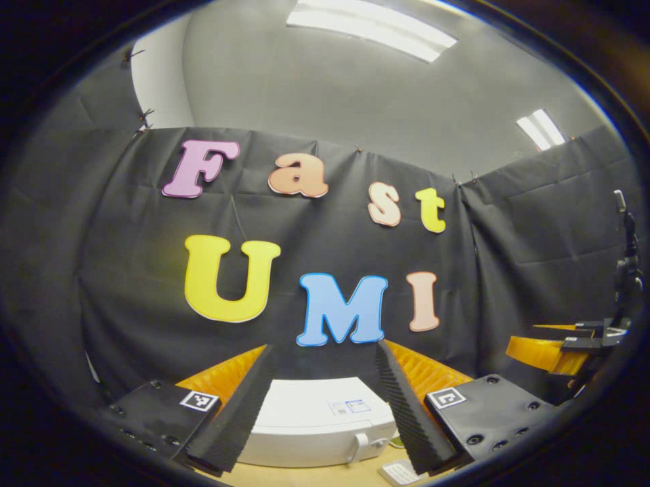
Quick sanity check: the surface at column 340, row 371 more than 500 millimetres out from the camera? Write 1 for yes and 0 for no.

1

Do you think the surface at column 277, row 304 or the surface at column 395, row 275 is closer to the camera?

surface at column 277, row 304

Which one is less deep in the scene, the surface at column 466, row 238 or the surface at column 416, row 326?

surface at column 416, row 326

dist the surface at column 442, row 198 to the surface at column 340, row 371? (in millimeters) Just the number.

1193

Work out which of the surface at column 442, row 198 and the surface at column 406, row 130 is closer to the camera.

surface at column 442, row 198

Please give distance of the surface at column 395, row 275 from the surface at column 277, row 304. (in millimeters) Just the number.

515

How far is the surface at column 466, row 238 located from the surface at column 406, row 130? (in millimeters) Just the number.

1784

